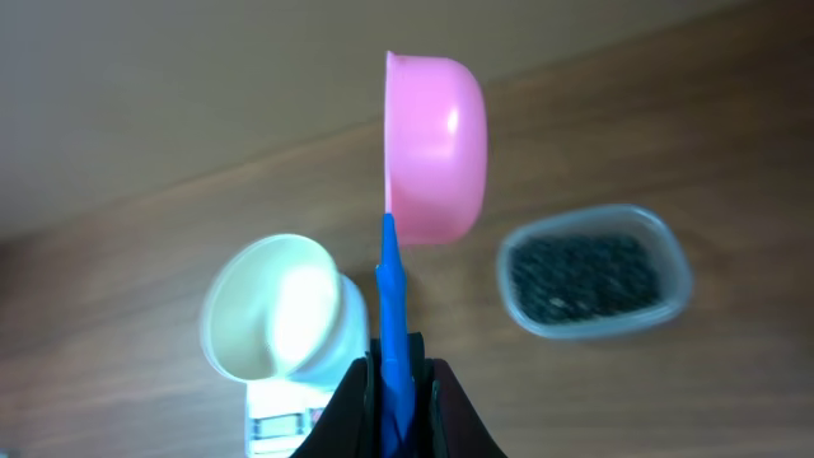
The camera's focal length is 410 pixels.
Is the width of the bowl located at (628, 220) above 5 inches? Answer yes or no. Yes
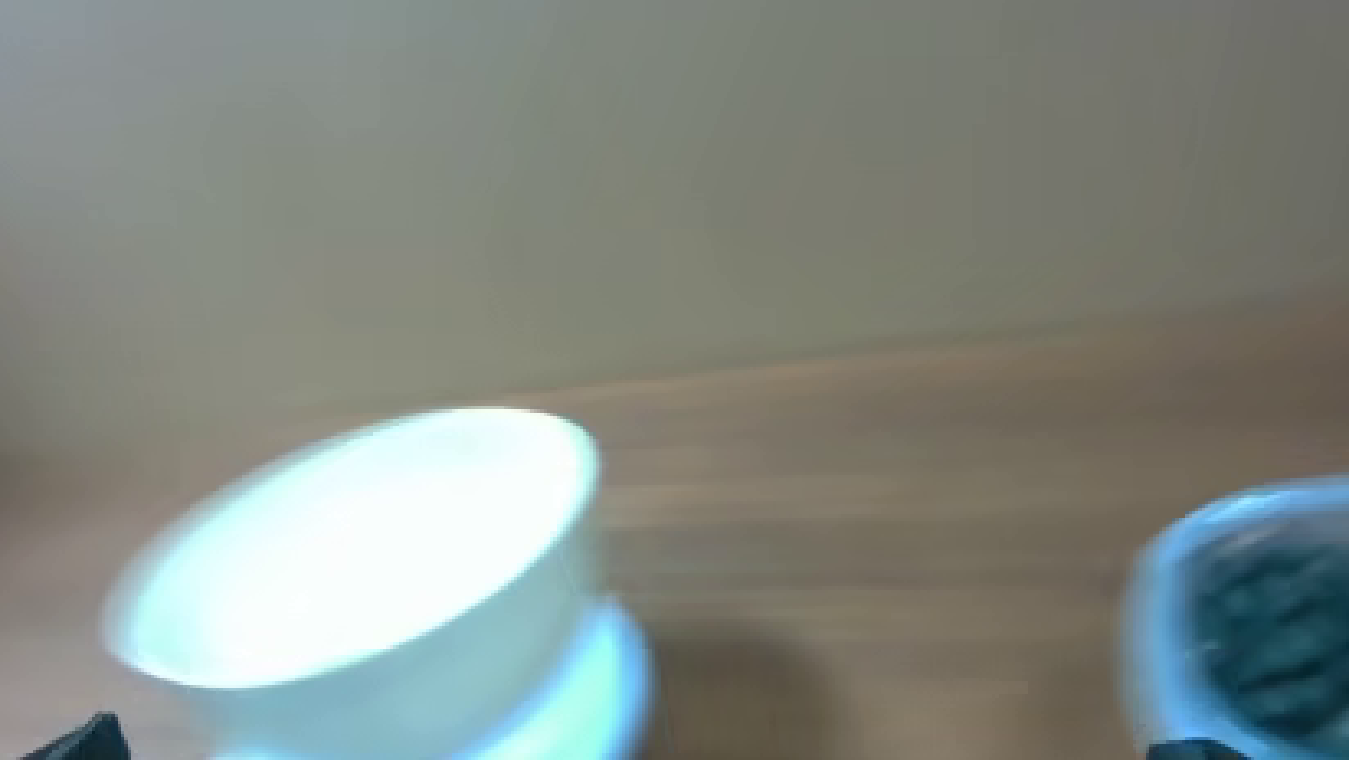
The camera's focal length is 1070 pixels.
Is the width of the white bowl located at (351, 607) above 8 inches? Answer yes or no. No
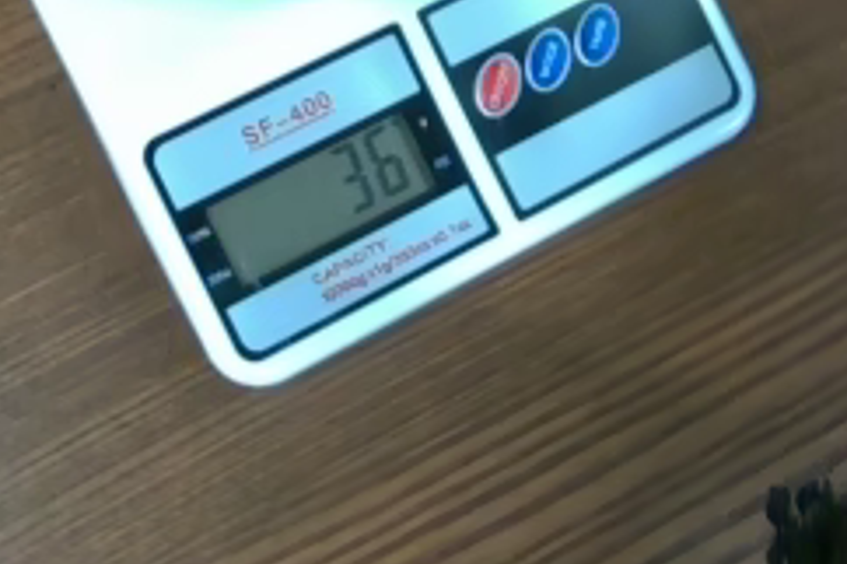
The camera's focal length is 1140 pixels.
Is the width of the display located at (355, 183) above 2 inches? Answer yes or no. No
